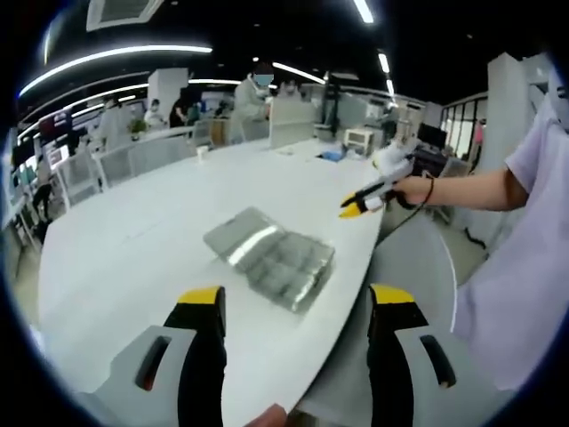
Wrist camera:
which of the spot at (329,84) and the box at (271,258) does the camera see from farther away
the spot at (329,84)

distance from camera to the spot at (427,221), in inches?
about 12.5 inches

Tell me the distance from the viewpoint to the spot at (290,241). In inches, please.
about 16.3 inches

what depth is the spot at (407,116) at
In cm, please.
about 450.3 centimeters

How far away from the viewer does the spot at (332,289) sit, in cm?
about 35.6 centimeters

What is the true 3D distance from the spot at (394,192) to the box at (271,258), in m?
about 0.288 meters

